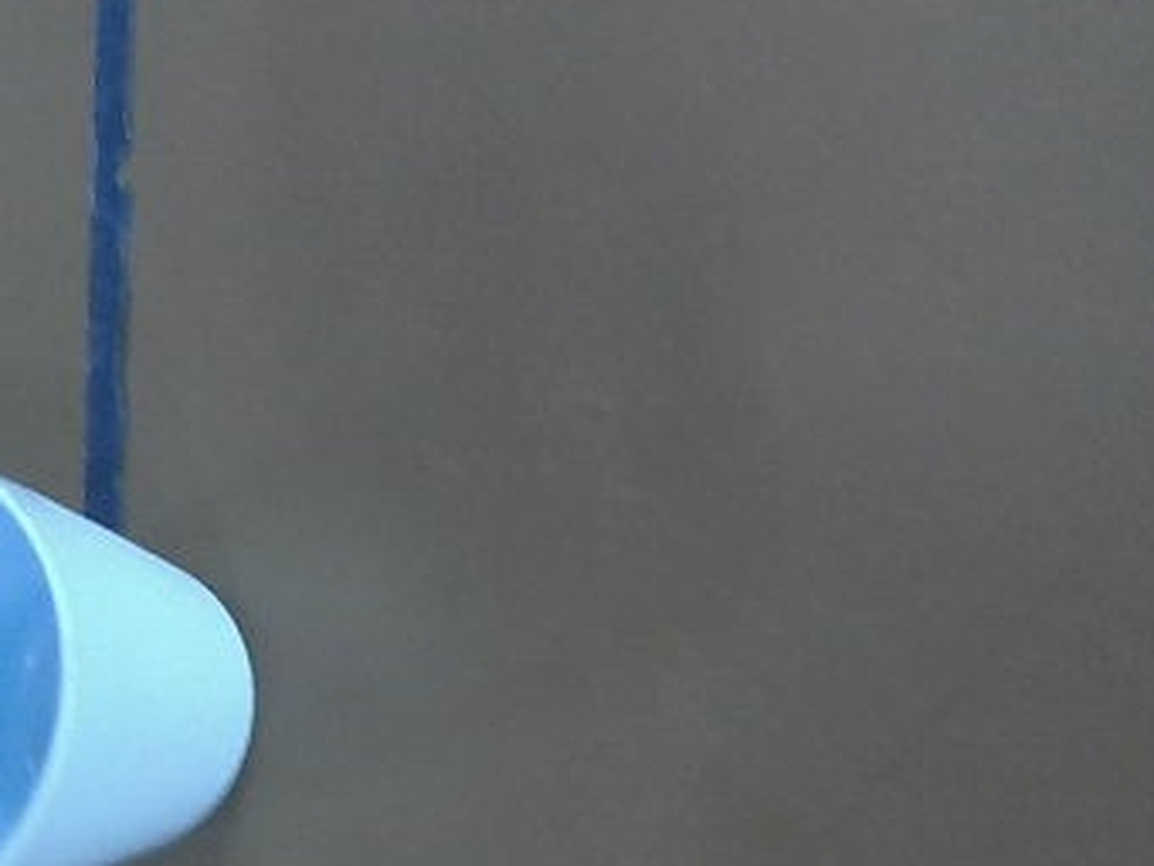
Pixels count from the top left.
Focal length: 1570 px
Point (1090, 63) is 0 mm above the tabletop.
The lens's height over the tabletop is 283 mm.
